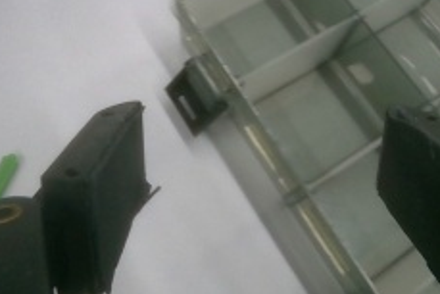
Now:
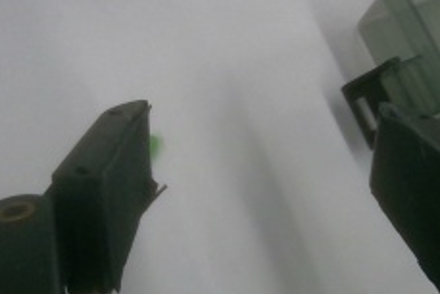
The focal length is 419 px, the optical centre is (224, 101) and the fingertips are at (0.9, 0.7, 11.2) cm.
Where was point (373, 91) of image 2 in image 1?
[187, 89]
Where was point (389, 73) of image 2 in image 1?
[192, 74]
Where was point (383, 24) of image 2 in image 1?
[183, 33]
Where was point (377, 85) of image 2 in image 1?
[187, 84]
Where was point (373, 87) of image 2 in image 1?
[186, 86]
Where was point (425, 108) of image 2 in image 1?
[220, 99]
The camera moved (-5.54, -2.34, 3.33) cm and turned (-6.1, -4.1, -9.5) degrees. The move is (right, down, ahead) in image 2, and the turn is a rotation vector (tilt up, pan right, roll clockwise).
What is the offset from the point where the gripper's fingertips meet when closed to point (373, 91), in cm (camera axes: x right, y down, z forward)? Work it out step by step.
Match in image 1: (187, 89)
Lens distortion: small
Without the rotation = (187, 89) rotated by (6.1, 4.1, 9.5) degrees = (223, 41)
Parallax in x = 223 − 373 = -150 px
Pixels from centre = 223 − 224 = -1 px
Depth = (focal length × move right − pixels from centre × move ahead) ÷ parallax = (419 × (-5.54) − (-1) × 3.33) ÷ (-150) = (-2321.26 − (-3.33)) ÷ (-150) = -2317.93 ÷ (-150) = 15.5 cm
Right of the camera = (x − centre x) × depth ÷ focal length = (373 − 224) × 15.5 ÷ 419 = 5.5 cm
Down from the camera = (y − centre y) × depth ÷ focal length = (91 − 101) × 15.5 ÷ 419 = -0.4 cm
Offset = (right, down, depth) − fingertips = (5.5, -0.4, 15.5) − (0.9, 0.7, 11.2) = (4.6, -1.1, 4.3) cm
If I closed now, would that point be between the fingertips? no
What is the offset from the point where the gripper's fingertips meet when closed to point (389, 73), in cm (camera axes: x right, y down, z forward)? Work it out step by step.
Match in image 1: (192, 74)
Lens distortion: small
Without the rotation = (192, 74) rotated by (6.1, 4.1, 9.5) degrees = (230, 27)
Parallax in x = 230 − 389 = -159 px
Pixels from centre = 230 − 224 = 6 px
Depth = (focal length × move right − pixels from centre × move ahead) ÷ parallax = (419 × (-5.54) − 6 × 3.33) ÷ (-159) = (-2321.26 − 19.98) ÷ (-159) = -2341.24 ÷ (-159) = 14.7 cm
Right of the camera = (x − centre x) × depth ÷ focal length = (389 − 224) × 14.7 ÷ 419 = 5.8 cm
Down from the camera = (y − centre y) × depth ÷ focal length = (73 − 101) × 14.7 ÷ 419 = -1.0 cm
Offset = (right, down, depth) − fingertips = (5.8, -1.0, 14.7) − (0.9, 0.7, 11.2) = (4.9, -1.7, 3.5) cm
If I closed now, would that point be between the fingertips? no
